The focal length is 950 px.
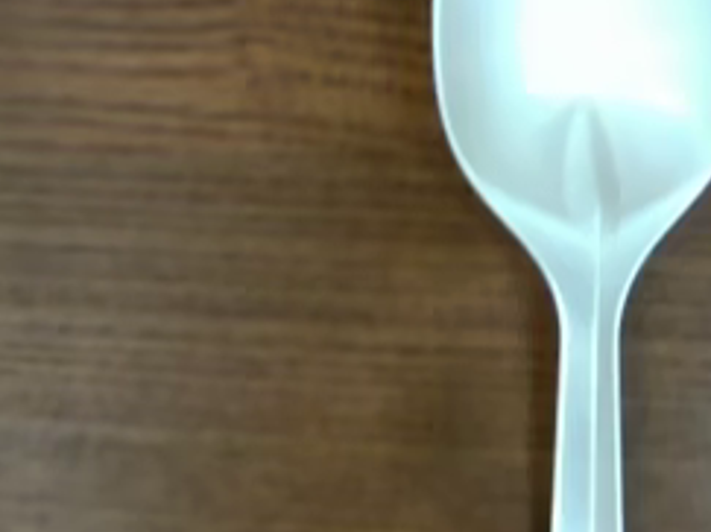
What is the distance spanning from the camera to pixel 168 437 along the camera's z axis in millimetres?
138

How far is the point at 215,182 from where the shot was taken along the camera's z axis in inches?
4.90

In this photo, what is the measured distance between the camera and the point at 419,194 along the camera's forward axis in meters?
0.123

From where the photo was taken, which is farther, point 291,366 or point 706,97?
point 291,366

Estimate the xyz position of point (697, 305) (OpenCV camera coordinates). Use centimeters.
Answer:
(4.6, 0.5, 12.5)

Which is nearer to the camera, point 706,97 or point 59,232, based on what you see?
point 706,97

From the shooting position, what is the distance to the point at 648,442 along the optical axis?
0.132 m

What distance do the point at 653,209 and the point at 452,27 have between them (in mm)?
33

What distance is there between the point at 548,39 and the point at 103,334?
7.2cm

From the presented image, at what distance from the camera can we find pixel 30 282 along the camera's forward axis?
0.131m

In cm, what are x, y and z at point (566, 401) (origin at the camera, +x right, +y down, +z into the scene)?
(2.9, 1.9, 12.9)

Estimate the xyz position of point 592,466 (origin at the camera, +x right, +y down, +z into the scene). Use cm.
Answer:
(3.4, 2.8, 13.2)

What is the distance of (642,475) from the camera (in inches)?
5.28

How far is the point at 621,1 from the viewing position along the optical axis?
0.338 feet

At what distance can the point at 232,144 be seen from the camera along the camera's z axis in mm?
123

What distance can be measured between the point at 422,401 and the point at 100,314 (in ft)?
0.150

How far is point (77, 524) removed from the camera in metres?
0.144

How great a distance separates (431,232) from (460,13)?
0.031 meters

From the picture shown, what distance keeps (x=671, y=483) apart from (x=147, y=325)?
77mm

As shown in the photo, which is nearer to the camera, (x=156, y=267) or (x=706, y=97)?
(x=706, y=97)

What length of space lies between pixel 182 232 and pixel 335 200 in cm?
2.1
